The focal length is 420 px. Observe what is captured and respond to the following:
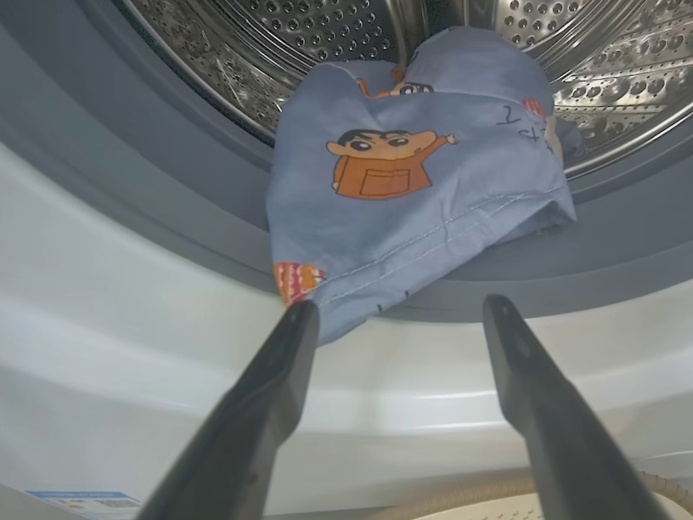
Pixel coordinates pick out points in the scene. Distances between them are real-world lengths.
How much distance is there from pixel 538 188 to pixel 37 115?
0.16 metres

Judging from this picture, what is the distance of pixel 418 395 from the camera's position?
0.21m

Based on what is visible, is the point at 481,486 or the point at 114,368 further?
the point at 481,486

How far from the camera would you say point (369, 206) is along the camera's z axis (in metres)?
0.14

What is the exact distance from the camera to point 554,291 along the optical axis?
0.16m

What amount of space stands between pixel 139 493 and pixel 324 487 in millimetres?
125

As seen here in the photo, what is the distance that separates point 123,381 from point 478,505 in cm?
22.6

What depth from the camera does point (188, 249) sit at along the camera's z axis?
0.506ft

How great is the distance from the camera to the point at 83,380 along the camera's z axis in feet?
0.60

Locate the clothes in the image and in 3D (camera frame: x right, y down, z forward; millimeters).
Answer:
(412, 185), at (23, -26, 145)

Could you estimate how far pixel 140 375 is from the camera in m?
0.19

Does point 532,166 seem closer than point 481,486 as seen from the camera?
Yes

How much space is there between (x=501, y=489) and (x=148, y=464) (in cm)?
21.6

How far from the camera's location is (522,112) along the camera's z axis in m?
0.17

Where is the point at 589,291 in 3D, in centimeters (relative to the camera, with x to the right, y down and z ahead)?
(9.7, 1.3, 15.6)

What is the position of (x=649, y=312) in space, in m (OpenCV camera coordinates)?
(0.128, 0.023, 0.161)

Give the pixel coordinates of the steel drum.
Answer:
[250,23]

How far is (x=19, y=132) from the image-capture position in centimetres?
11.8

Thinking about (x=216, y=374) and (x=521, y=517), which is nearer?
(x=216, y=374)
